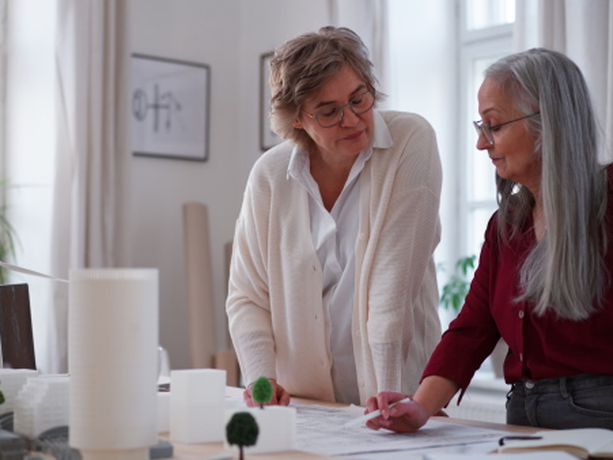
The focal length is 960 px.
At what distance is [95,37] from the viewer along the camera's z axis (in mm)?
4358

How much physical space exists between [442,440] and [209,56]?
3.63m

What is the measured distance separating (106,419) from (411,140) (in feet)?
3.99

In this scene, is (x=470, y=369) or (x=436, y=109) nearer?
(x=470, y=369)

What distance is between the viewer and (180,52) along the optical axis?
488cm

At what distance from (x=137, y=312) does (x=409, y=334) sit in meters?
1.06

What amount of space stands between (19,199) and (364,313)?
2.77 m

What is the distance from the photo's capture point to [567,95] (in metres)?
1.83

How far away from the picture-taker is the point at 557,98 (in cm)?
182

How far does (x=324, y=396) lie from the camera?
2316mm

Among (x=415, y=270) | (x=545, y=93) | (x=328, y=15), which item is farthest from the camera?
(x=328, y=15)

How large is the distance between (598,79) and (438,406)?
1692 millimetres

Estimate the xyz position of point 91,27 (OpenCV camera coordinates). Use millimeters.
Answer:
(-966, -908, 4351)

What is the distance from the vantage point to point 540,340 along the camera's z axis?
1.85 meters

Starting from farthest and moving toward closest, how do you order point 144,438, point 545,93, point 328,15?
point 328,15, point 545,93, point 144,438

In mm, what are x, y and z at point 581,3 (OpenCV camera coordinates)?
(928, -765, 3242)

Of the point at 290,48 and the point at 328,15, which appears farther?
the point at 328,15

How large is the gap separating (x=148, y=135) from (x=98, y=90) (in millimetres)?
452

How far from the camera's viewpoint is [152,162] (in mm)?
4777

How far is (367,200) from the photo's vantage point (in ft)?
7.52

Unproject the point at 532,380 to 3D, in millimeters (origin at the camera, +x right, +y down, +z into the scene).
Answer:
(441, 294, 1878)

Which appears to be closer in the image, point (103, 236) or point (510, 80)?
point (510, 80)

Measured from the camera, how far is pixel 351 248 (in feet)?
7.61
